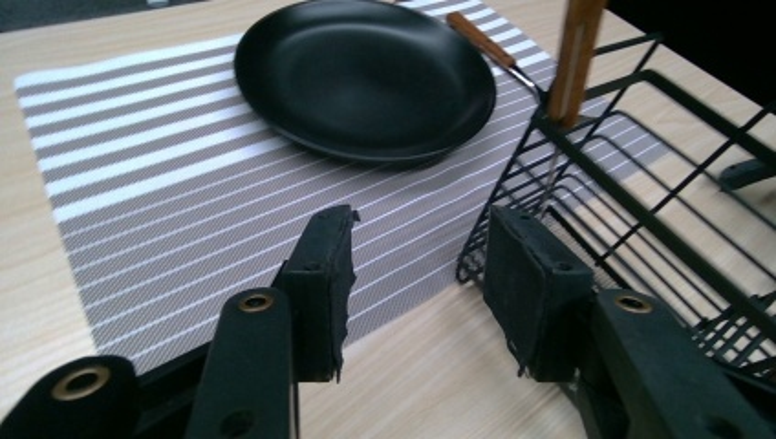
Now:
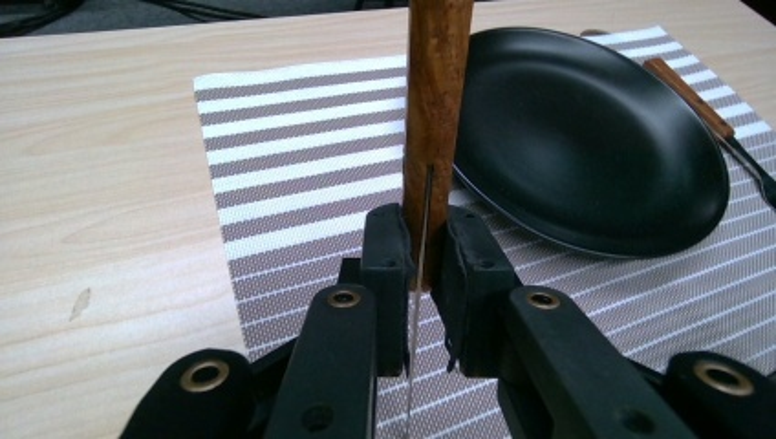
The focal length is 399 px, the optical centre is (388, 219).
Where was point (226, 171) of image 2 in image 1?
[52, 151]
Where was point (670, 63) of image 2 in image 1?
[469, 16]
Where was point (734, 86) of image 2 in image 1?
[522, 28]
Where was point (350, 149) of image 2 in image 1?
[176, 118]
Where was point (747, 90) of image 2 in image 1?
[533, 30]
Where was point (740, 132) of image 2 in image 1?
[522, 62]
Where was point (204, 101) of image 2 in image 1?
[26, 96]
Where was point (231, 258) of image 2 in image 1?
[60, 221]
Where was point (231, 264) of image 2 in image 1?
[61, 226]
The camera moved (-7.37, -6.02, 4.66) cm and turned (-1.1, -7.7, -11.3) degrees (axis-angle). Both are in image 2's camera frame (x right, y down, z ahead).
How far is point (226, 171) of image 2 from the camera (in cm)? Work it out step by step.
Match in image 1: (52, 151)
Lens distortion: small
With the camera's turn undone = (52, 151) rotated by (1.1, 7.7, 11.3) degrees = (151, 96)
Shift in x = 151 - 226 = -75 px
Pixels from centre = 151 - 388 = -237 px
Depth = (focal length * move right - pixels from centre * move ahead) / shift = (399 * (-7.37) - (-237) * 4.66) / (-75) = (-2940.63 - (-1104.42)) / (-75) = -1836.21 / (-75) = 24.5 cm
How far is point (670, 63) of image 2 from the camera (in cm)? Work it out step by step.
Match in image 1: (469, 16)
Lens distortion: small
With the camera's turn undone = (469, 16) rotated by (1.1, 7.7, 11.3) degrees = (569, 23)
Shift in x = 569 - 670 = -101 px
Pixels from centre = 569 - 388 = 181 px
Depth = (focal length * move right - pixels from centre * move ahead) / shift = (399 * (-7.37) - 181 * 4.66) / (-101) = (-2940.63 - 843.46) / (-101) = -3784.09 / (-101) = 37.5 cm
